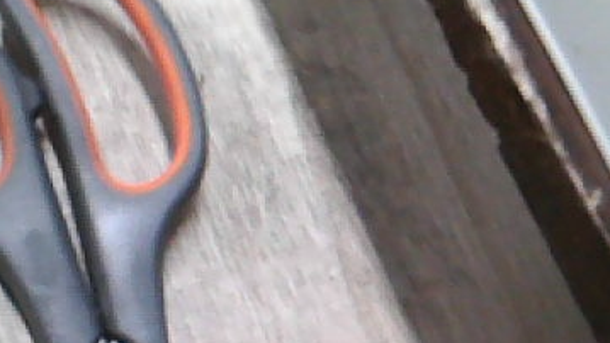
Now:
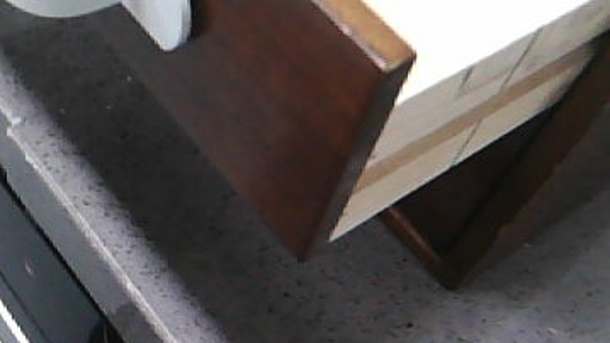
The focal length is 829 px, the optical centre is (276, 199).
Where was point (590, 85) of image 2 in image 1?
out of view
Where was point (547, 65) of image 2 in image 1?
out of view
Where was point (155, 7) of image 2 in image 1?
out of view
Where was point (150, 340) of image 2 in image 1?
out of view
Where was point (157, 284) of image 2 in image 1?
out of view
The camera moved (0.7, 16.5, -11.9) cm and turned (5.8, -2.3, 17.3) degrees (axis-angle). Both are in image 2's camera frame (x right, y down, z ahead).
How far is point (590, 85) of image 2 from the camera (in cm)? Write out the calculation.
In image 1: out of view, so can't triangulate
Estimated depth ~ 27.2 cm
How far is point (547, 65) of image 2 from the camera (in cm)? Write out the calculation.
In image 1: out of view, so can't triangulate
Estimated depth ~ 24.0 cm
